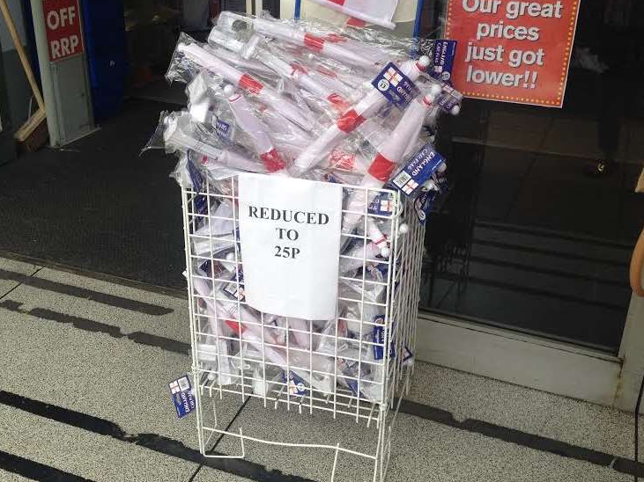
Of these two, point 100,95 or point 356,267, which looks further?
point 100,95

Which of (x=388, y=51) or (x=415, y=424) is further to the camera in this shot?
(x=415, y=424)

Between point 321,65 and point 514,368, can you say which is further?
point 514,368

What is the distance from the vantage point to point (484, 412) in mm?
2704

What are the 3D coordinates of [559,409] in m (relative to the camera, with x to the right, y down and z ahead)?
(0.92, 0.65, 2.74)

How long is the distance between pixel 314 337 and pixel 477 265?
1032 mm

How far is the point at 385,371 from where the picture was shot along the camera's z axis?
2089 millimetres

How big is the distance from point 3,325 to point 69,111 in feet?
8.61

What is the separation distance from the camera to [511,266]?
9.59ft

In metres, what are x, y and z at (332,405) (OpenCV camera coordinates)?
(0.04, 0.64, 2.72)

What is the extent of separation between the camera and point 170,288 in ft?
11.5

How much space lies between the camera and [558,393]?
282 centimetres

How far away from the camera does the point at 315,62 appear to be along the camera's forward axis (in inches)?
81.0

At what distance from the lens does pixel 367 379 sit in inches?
86.2

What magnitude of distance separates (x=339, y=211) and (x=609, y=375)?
1.44 m

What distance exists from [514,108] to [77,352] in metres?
2.04

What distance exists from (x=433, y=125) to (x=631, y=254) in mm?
1093

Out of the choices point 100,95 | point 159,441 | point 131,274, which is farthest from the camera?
point 100,95

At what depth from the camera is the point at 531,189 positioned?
8.96 feet

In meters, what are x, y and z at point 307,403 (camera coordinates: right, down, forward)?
(-0.05, 0.60, 2.62)

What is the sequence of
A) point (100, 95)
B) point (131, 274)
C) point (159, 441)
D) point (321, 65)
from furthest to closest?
point (100, 95) > point (131, 274) > point (159, 441) > point (321, 65)

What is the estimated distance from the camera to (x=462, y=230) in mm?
2913

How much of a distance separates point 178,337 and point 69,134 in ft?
9.49
